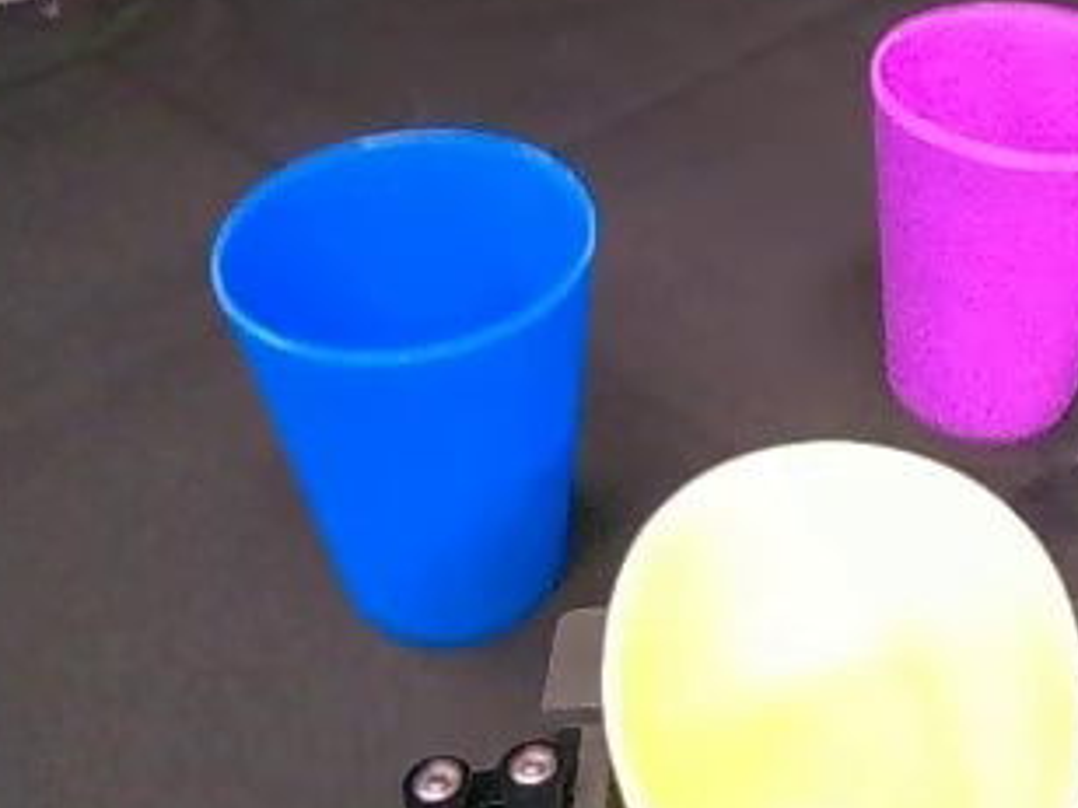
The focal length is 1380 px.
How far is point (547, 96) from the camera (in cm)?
42.9
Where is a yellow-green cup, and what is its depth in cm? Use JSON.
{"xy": [845, 708], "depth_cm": 18.3}
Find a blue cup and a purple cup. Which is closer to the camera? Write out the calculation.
Blue cup: pixel (414, 376), depth: about 21.1 cm
Purple cup: pixel (1023, 222), depth: about 26.5 cm
Compare the depths: 21.1 < 26.5
Answer: blue cup
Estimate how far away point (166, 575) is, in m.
0.275
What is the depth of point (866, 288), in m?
0.355
